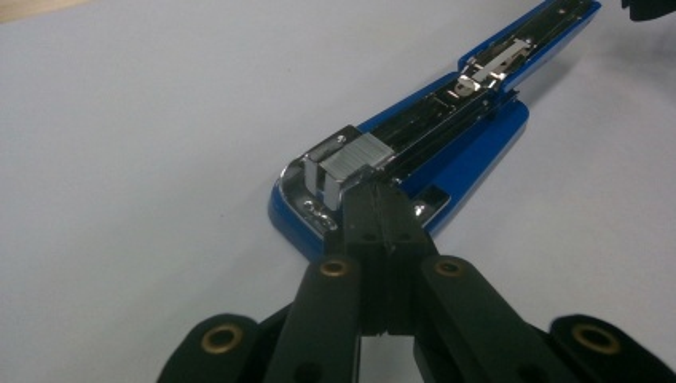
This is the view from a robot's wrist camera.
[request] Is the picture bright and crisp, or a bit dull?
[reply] It's a bit dull and slightly soft, with muted, greyish lighting.
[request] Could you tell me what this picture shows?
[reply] A black gripper reaches toward an opened blue stapler with a block of staples in it, lying on a pale surface.
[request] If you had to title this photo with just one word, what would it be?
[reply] Stapler
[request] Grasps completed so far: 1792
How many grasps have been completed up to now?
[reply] 1792 grasps have been completed so far.
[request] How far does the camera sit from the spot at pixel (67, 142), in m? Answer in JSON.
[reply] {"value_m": 0.157}
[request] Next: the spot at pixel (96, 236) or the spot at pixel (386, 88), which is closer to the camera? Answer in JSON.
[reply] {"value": "spot at pixel (96, 236)"}
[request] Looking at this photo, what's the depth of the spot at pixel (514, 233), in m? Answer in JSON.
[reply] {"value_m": 0.140}
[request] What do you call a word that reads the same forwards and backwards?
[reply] A palindrome
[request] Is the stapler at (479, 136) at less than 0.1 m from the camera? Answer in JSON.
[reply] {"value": false}
